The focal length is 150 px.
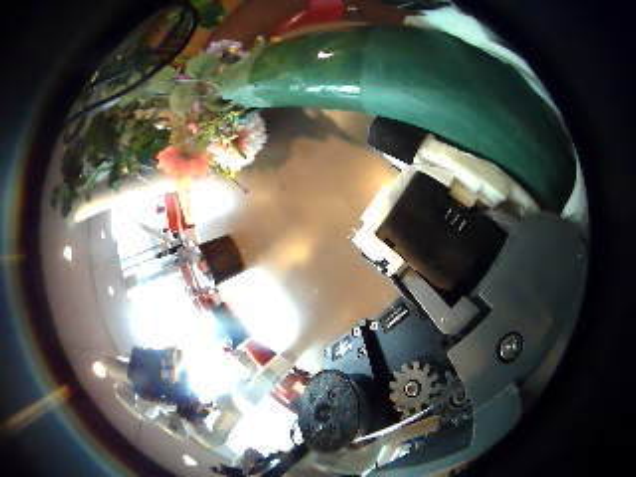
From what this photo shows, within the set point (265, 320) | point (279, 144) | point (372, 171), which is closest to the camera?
point (372, 171)

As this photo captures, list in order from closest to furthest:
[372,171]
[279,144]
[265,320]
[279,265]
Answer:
[372,171] < [279,144] < [279,265] < [265,320]

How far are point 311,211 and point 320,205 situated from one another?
0.71 inches

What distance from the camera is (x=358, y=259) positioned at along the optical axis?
7.18 inches

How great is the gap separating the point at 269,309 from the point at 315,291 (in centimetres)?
19.1

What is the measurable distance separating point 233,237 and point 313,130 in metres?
0.311

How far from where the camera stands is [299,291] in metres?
0.265

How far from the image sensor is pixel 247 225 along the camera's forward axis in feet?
0.983

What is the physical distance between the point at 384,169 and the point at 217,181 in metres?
0.379

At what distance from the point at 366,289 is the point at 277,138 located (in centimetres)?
25.0

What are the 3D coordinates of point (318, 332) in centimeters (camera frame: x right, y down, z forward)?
(1.1, 19.9, 27.1)

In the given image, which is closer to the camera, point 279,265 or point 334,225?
point 334,225

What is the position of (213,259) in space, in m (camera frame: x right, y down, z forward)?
(-0.234, 0.057, 0.309)

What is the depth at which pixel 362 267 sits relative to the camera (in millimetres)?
182

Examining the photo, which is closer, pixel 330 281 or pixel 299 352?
pixel 330 281

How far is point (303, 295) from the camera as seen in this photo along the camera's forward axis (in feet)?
0.861

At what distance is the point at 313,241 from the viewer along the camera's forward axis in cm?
21.5

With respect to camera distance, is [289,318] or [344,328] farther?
[289,318]

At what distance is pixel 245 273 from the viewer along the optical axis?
0.370 metres

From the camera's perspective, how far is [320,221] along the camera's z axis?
19.8cm

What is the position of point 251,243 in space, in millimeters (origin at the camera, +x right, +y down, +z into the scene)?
(-134, 19, 310)

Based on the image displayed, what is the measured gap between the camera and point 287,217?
0.230m

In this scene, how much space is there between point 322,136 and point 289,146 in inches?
2.15
